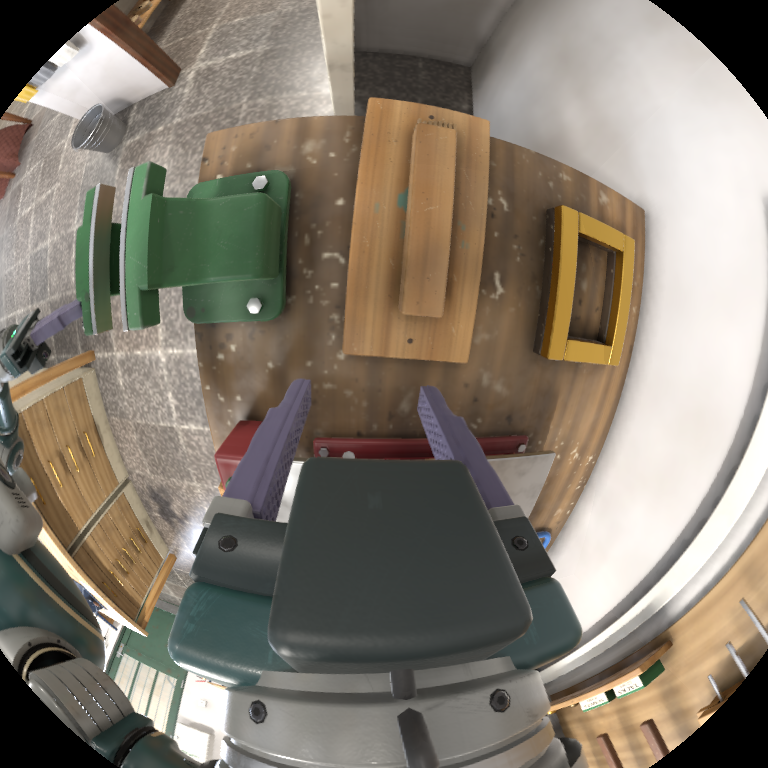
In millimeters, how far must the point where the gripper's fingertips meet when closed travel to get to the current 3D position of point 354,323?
134

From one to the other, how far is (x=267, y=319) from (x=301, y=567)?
0.950 ft

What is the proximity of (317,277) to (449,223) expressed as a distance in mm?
146

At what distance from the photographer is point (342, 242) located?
0.882 ft

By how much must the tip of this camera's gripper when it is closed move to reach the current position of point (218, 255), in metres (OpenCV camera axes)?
(-0.132, -0.118, 0.028)

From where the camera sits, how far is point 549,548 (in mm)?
508

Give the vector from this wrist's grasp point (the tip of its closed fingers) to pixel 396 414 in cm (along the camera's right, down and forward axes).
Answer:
(2.6, 3.1, 17.6)

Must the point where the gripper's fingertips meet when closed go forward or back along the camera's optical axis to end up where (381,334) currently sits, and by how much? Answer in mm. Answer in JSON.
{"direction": "forward", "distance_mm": 120}

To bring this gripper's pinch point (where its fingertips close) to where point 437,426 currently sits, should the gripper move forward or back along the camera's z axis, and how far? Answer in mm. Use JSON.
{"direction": "back", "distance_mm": 39}

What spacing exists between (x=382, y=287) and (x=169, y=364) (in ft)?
4.489

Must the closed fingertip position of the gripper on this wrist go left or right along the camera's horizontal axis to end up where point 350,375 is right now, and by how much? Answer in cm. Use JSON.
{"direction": "left", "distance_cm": 2.7}

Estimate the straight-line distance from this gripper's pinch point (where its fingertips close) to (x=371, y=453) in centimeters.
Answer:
19.6

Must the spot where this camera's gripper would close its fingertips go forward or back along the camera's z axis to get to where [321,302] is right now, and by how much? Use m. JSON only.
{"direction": "forward", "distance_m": 0.122}

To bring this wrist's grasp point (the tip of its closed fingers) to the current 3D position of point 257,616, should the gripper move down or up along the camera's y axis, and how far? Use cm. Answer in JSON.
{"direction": "down", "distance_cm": 3.4}

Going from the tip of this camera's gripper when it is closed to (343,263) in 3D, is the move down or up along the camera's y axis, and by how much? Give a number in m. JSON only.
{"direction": "up", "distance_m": 0.134}

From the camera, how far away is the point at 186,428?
4.094ft

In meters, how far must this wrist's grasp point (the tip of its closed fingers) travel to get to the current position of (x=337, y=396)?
0.167

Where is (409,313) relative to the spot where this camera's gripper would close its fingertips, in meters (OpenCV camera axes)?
(0.035, -0.072, 0.085)

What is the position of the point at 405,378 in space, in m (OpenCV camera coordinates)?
(0.025, -0.006, 0.328)

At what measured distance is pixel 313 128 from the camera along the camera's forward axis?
0.706 ft
